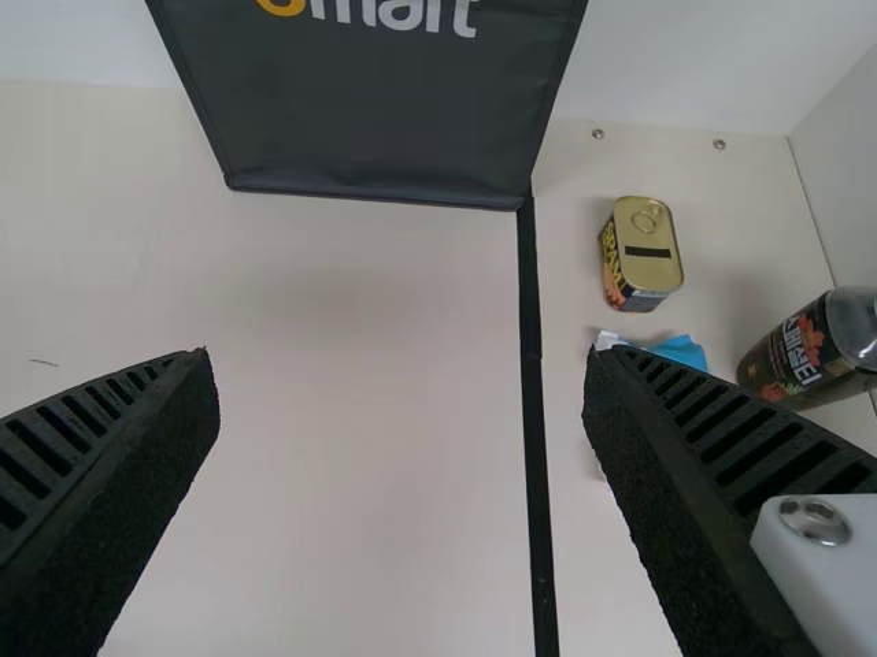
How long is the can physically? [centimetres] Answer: 10.8cm
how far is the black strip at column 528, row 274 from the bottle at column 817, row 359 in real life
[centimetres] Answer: 23.8cm
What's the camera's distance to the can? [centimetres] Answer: 48.2cm
